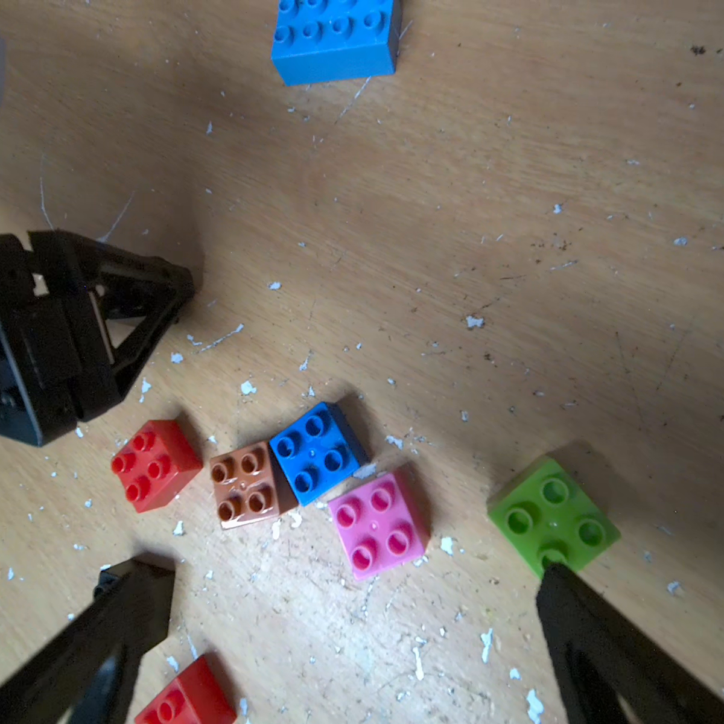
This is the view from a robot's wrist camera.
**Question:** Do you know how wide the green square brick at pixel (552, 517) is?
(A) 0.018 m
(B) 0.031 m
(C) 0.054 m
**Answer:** B

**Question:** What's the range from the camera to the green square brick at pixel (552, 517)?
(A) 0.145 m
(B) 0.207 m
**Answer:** A

